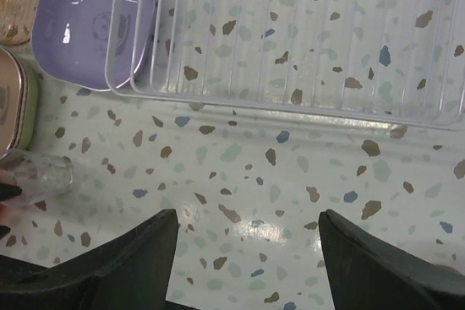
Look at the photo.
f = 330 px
Looking through the wrist camera, on which side of the gripper would you find the cup: left or right?
Answer:
Left
If this image were projected onto a see-through screen, is the lilac plate at 71,27 on the left or right for viewers behind the screen?
Answer:
Right
